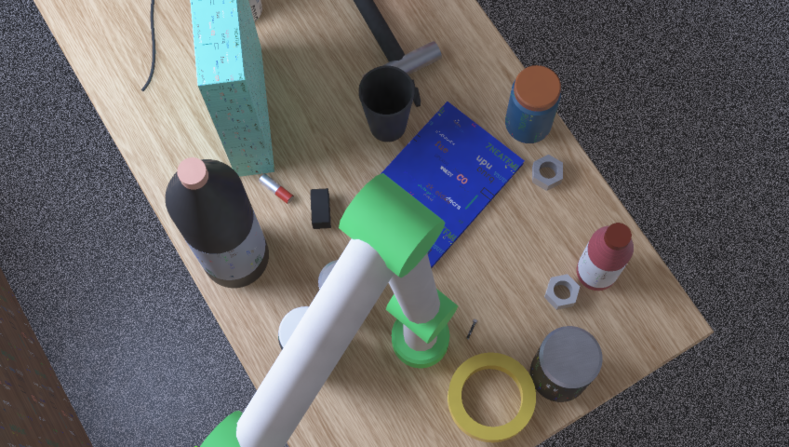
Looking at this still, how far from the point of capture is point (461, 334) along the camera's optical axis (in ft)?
4.62

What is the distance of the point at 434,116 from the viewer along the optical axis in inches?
58.71

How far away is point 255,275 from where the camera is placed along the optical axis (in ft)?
4.64

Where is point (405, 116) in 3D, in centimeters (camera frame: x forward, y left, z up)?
(141.7, -1.4, 13.7)

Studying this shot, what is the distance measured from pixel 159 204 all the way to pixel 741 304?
3.747ft

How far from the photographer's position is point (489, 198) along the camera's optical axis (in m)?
1.45

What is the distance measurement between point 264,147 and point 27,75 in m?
1.03

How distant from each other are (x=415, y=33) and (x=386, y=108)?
0.403 feet

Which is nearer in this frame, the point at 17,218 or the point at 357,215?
the point at 357,215

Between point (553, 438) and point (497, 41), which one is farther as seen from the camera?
point (553, 438)

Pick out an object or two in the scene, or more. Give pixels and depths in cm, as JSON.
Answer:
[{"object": "block", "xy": [320, 209], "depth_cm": 143.5}]

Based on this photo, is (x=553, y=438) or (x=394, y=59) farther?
(x=553, y=438)

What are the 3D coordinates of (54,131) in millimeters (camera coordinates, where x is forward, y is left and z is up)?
(2185, 674, 182)

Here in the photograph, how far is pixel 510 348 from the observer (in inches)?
55.20

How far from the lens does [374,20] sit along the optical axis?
1.52 m

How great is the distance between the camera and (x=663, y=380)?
201.8 centimetres

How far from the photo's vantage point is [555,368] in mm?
1283

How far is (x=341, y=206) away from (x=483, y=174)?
19.2 centimetres
